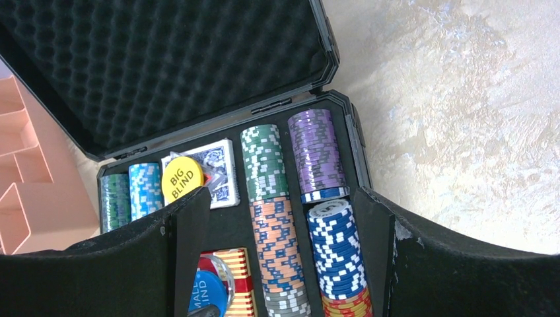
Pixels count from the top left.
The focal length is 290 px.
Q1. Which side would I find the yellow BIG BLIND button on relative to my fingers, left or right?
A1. My answer: left.

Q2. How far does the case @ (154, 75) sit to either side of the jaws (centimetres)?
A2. Should be 14 centimeters to the left.

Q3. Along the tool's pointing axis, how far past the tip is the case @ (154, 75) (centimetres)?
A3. Looks like 18 centimeters.

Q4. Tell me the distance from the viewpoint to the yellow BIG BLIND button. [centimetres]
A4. 28 centimeters from the camera.

